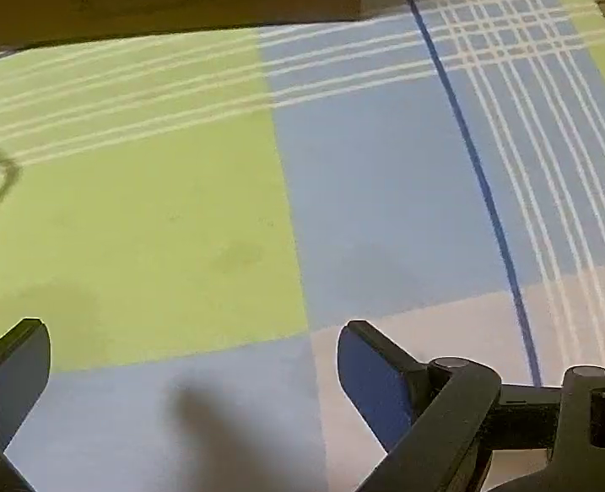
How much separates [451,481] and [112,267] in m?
0.191

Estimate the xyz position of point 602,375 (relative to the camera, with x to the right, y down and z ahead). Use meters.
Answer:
(0.048, 0.021, 0.090)

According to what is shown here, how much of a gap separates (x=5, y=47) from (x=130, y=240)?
0.143m

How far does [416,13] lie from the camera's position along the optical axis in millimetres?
274

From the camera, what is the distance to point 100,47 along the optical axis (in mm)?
285

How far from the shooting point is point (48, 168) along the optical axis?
25.9 centimetres

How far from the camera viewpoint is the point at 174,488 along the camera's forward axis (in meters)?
0.200

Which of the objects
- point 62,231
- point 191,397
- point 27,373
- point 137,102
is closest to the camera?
point 27,373

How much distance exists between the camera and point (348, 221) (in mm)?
235

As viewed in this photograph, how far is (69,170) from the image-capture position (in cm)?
25.8

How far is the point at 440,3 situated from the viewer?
0.899 ft

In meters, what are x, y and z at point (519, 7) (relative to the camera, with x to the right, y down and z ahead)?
(0.106, -0.108, 0.269)

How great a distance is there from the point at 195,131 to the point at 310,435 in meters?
0.133

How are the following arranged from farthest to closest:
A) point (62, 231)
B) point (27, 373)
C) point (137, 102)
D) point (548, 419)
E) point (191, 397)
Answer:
point (137, 102) > point (62, 231) > point (191, 397) > point (27, 373) > point (548, 419)

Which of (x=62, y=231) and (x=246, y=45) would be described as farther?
(x=246, y=45)

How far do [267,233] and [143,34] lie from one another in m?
0.123

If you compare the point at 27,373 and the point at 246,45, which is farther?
the point at 246,45

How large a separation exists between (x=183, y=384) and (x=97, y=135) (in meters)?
0.119

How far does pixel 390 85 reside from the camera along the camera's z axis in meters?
0.258

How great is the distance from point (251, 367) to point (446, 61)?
5.99 inches

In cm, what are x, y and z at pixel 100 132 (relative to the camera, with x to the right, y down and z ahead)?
(-8.8, -4.9, 26.4)

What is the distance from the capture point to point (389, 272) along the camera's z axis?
0.739ft
